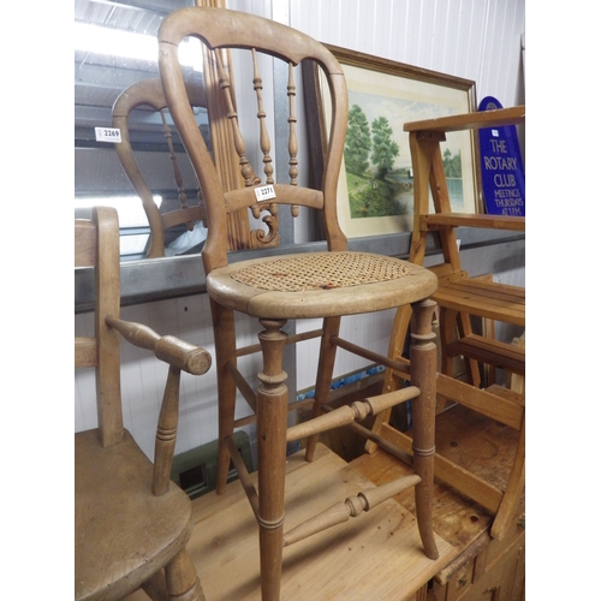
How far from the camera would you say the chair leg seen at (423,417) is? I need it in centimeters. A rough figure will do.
About 91 centimeters.

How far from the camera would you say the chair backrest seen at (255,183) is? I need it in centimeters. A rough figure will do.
About 99 centimeters.

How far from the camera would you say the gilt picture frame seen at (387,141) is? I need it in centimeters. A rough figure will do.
About 137 centimeters.

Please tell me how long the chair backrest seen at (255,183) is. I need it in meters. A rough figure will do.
About 0.44 meters.

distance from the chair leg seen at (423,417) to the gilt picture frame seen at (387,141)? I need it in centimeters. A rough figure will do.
About 74 centimeters.

